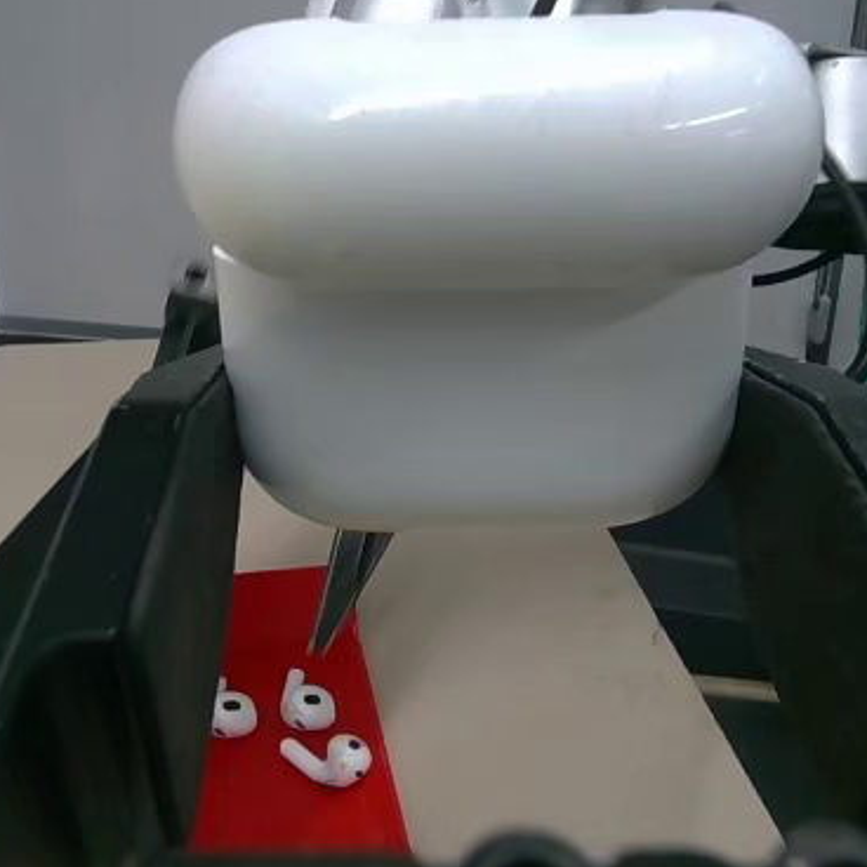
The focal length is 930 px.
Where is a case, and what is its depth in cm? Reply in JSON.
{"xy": [491, 302], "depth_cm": 8.4}
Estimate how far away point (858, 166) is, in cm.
34.7
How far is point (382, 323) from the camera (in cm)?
8.5
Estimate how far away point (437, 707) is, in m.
0.321
